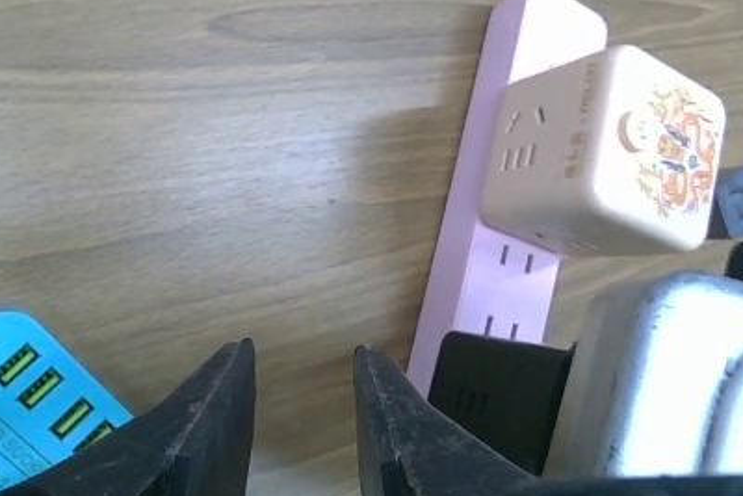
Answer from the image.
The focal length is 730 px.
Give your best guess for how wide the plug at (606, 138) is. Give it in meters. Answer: approximately 0.074 m
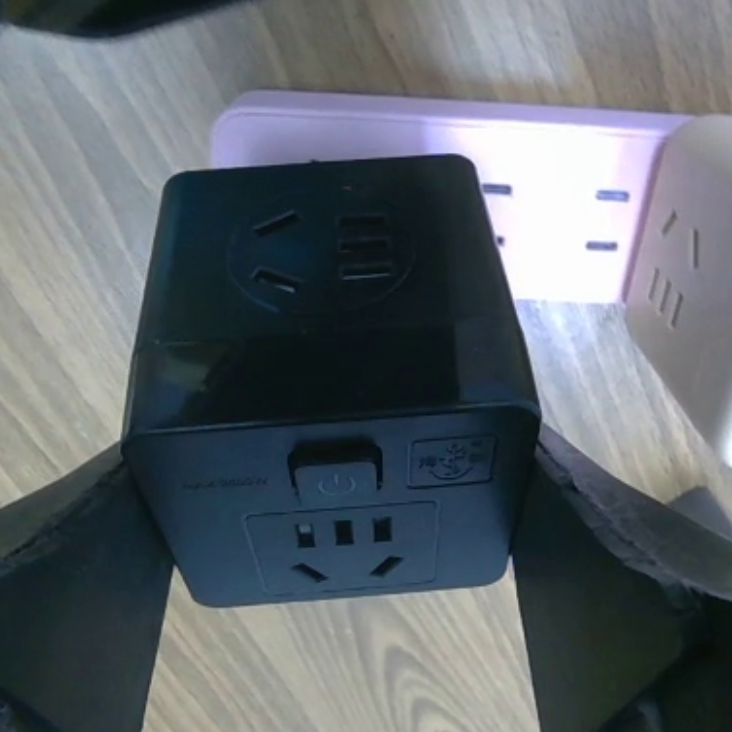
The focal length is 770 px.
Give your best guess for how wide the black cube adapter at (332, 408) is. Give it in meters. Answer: approximately 0.056 m
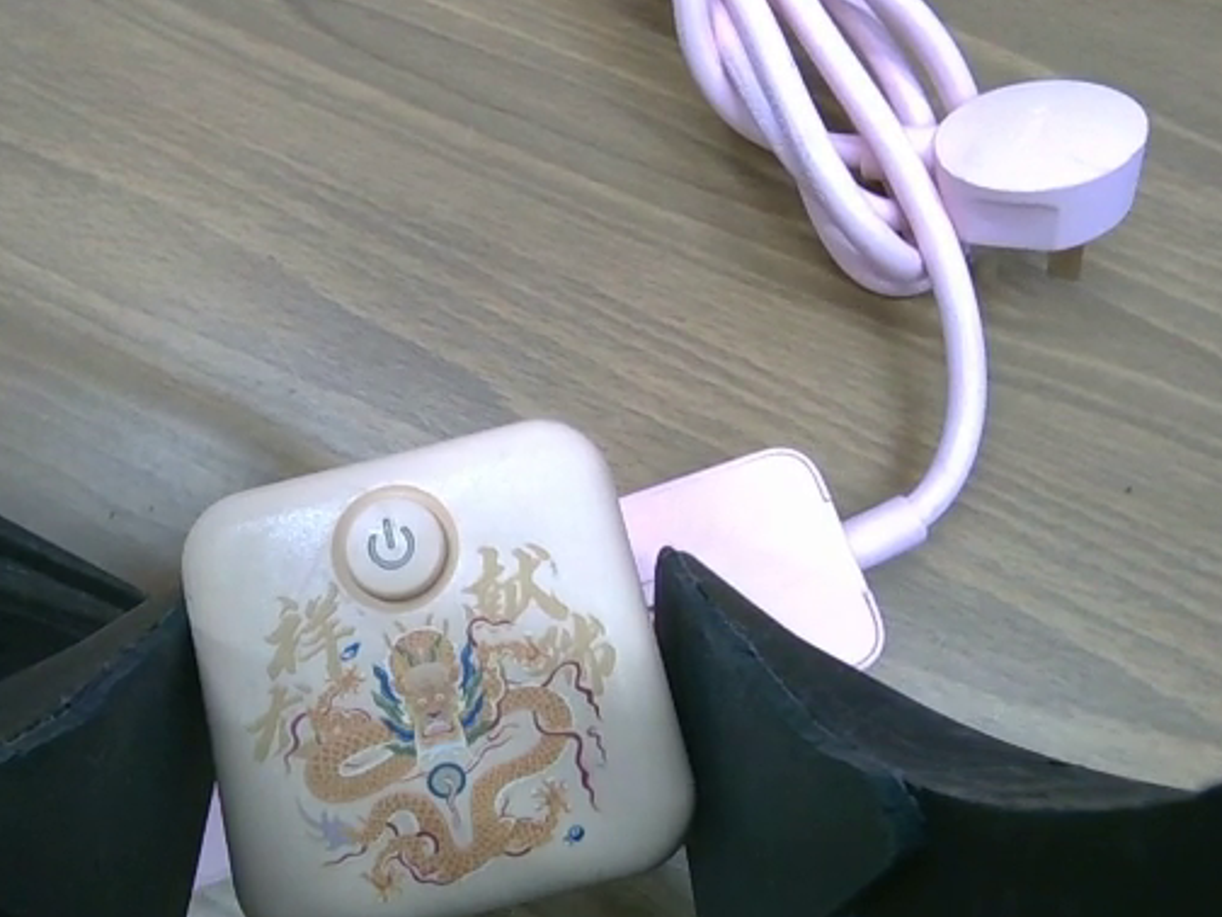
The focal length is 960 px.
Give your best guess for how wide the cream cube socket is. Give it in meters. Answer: approximately 0.056 m
